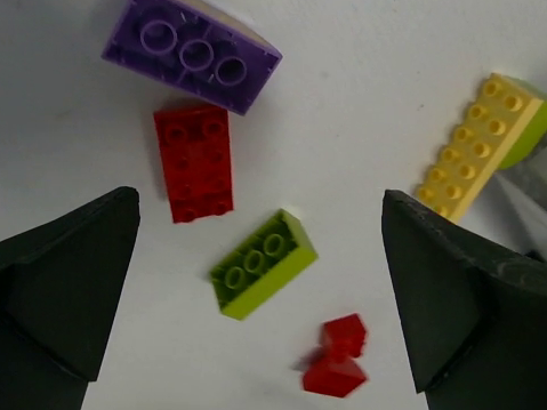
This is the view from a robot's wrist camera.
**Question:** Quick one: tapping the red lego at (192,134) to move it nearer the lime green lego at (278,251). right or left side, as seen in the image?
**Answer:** left

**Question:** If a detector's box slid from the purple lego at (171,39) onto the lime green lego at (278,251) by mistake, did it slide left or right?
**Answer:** right

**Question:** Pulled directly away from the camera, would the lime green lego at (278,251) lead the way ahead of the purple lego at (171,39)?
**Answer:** yes

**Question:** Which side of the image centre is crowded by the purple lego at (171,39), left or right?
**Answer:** left

